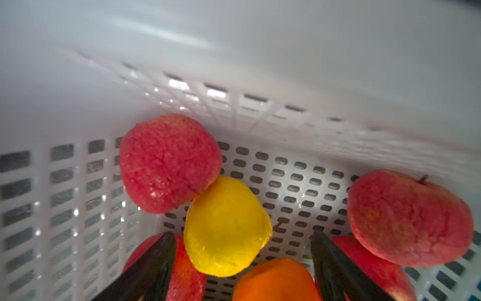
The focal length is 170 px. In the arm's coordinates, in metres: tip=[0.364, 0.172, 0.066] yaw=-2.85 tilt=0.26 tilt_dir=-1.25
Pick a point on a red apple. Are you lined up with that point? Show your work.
Red apple: at (169, 164)
Where the gripper would land: (241, 241)
Error right in the image ≈ -0.034 m
Error up in the image ≈ 0.044 m
Image right, in the arm's axes = (cos(yaw), sin(yaw)) = (cos(-2.85), sin(-2.85)) = (-0.958, -0.287)
Image up, in the arm's axes = (-sin(yaw), cos(yaw)) = (0.287, -0.958)
Move = error right × image right + error up × image up = -0.034 × (-0.958, -0.287) + 0.044 × (0.287, -0.958) = (0.045, -0.032) m
Target = tip + move = (0.364, 0.172) + (0.045, -0.032) = (0.409, 0.140) m
Length of the move = √(0.045² + (-0.032)²) = 0.055 m
Lined up (within 0.02 m)? 0.055 ≥ 0.02, so no
